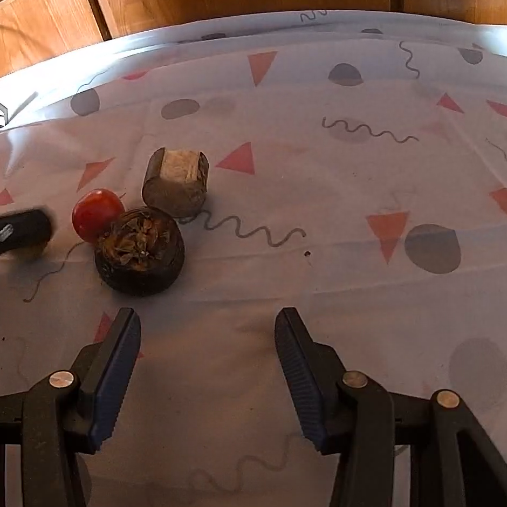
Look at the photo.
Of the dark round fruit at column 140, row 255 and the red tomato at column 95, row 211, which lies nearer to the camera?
dark round fruit
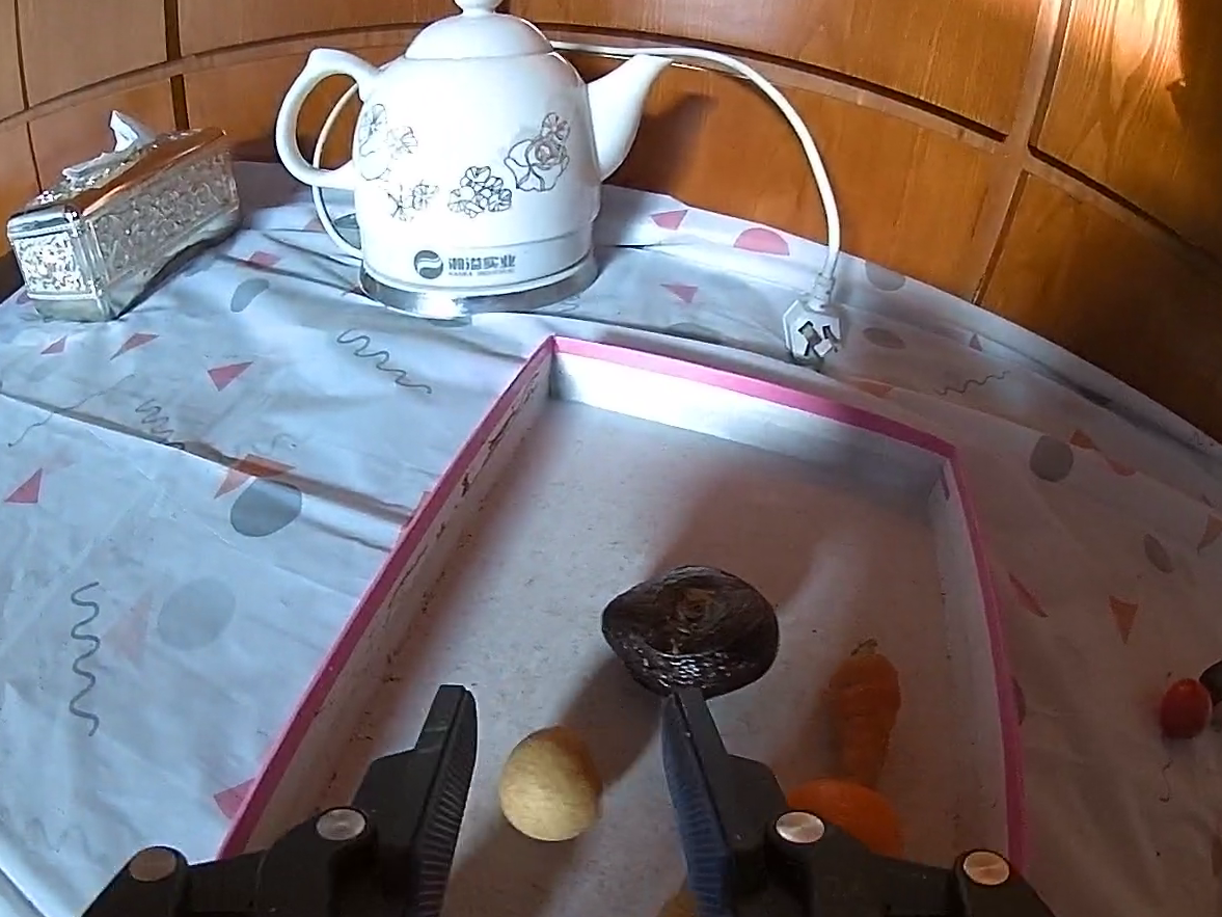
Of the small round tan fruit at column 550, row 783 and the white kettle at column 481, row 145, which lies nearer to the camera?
small round tan fruit
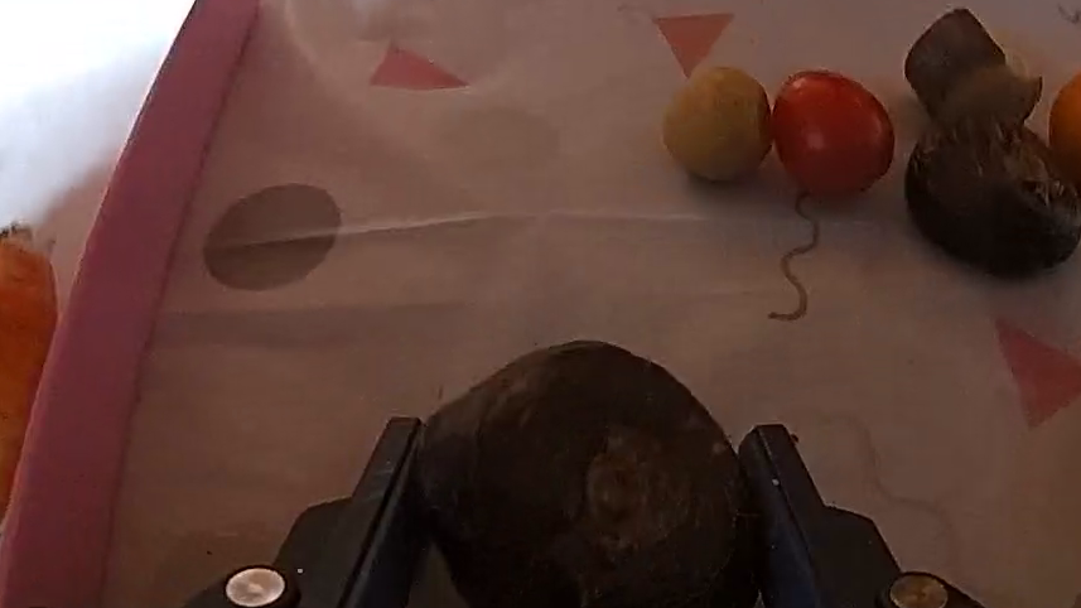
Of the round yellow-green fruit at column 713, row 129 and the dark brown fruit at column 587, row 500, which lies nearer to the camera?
dark brown fruit
